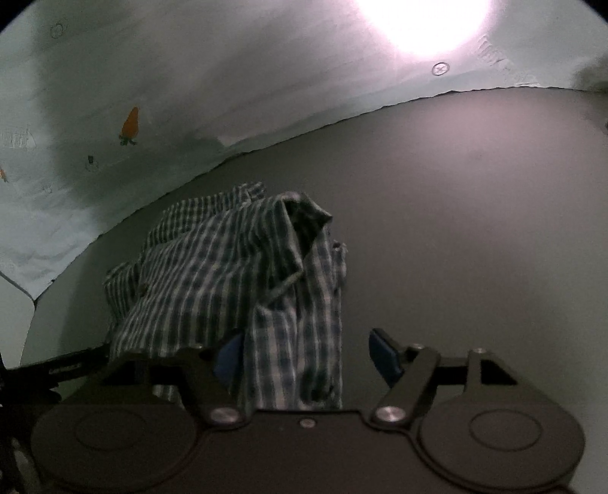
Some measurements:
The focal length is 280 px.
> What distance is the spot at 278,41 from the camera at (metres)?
approximately 0.219 metres
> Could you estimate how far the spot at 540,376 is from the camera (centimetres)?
approximately 13.8 centimetres
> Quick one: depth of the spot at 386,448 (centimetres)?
approximately 4.6 centimetres
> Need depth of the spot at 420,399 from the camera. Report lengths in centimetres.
approximately 6.3 centimetres
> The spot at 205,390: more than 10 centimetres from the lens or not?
nope
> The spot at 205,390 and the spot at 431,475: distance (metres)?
approximately 0.058 metres
